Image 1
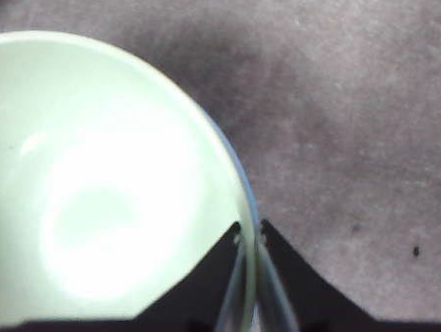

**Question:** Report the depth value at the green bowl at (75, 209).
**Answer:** 0.180 m

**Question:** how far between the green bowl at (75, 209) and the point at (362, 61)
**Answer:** 0.131 m

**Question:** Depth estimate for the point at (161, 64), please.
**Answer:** 0.206 m

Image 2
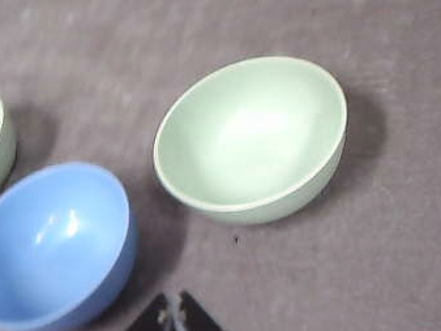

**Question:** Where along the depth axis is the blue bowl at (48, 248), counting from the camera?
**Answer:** 0.460 m

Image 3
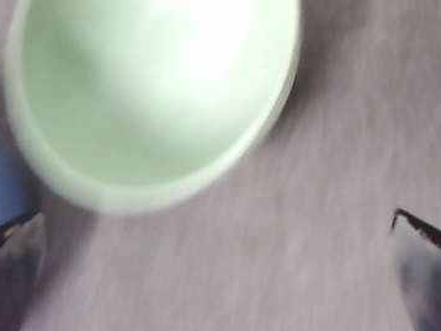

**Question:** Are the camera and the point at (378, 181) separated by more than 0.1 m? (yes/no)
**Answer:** yes

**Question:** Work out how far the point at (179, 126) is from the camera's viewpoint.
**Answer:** 0.274 m

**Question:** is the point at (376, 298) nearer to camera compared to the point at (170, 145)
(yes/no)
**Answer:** yes

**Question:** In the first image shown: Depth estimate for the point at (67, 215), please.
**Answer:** 0.180 m

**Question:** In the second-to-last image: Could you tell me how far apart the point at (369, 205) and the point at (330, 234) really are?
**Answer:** 0.033 m

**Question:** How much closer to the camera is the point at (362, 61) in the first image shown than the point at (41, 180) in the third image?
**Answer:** 0.129 m

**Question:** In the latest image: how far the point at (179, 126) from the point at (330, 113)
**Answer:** 0.075 m

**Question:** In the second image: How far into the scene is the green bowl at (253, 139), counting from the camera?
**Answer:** 0.462 m

